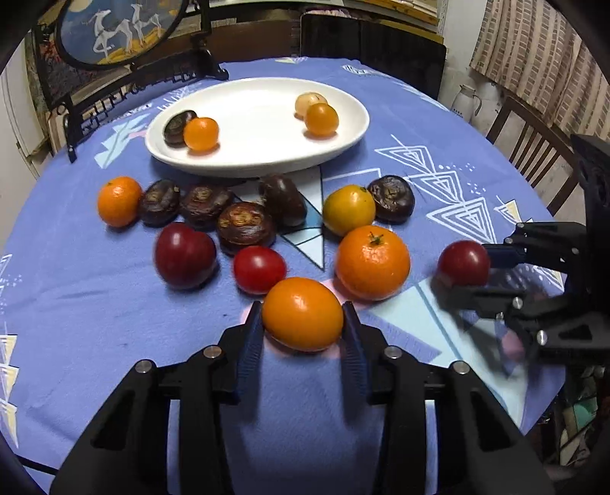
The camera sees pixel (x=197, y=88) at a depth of 15.0 in.
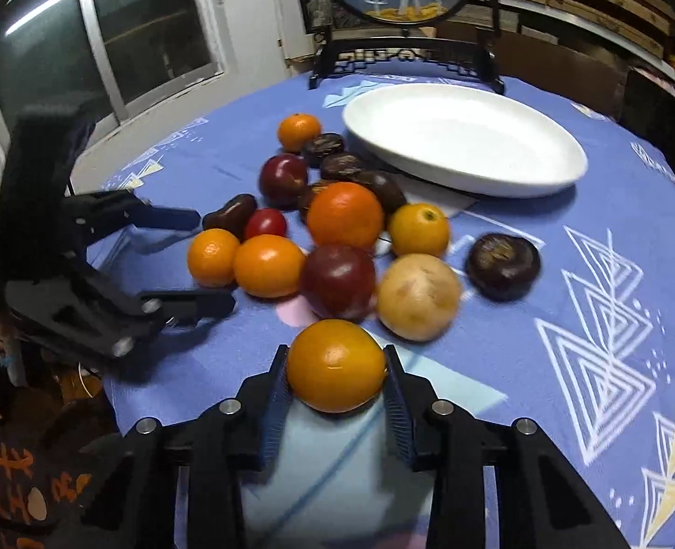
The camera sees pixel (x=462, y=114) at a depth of 11.9 in.
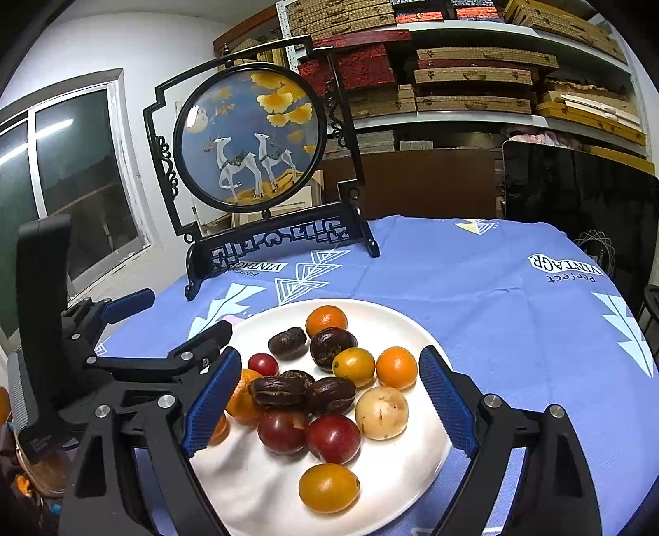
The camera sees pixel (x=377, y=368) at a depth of 7.9 in.
